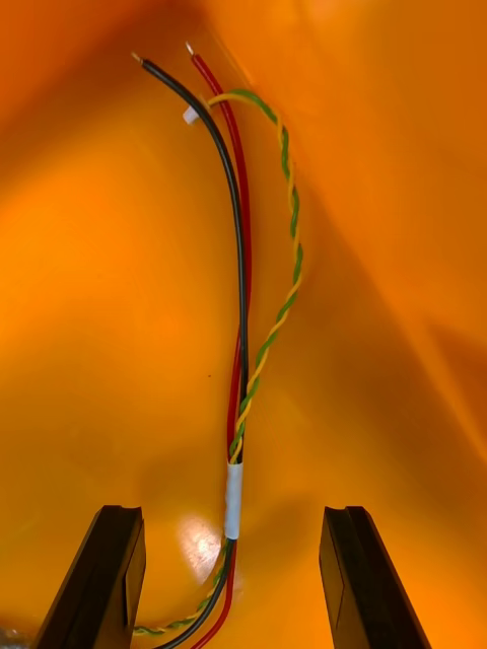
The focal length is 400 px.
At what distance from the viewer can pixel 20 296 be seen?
9.5 centimetres

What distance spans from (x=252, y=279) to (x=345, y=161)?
0.113ft

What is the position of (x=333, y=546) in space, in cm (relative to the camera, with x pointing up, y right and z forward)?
(-5.1, 2.2, 9.0)

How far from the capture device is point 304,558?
12.6 centimetres

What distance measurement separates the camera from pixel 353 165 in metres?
0.08

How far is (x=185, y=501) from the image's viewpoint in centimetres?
11.5

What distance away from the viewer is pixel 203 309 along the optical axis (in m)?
0.10

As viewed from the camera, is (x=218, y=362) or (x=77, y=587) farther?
(x=218, y=362)

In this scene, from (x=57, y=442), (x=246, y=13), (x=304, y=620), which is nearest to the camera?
(x=246, y=13)

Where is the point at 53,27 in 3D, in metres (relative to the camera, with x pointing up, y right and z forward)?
(0.055, -0.034, 0.073)

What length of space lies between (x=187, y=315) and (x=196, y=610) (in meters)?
0.10

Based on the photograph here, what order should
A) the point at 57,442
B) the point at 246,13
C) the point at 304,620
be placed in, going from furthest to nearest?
the point at 304,620 → the point at 57,442 → the point at 246,13

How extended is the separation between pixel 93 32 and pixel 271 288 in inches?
2.60

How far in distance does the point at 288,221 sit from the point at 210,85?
3.5 centimetres

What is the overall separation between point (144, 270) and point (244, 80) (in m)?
0.05

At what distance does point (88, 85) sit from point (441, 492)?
0.489ft

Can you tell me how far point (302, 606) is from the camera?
5.16 inches

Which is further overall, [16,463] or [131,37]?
[16,463]

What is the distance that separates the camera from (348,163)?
0.08 m

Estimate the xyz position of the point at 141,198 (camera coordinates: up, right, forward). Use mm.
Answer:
(29, -22, 93)

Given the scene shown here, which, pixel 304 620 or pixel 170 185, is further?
pixel 304 620

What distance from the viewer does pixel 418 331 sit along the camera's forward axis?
0.347ft

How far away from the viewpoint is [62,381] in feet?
0.33
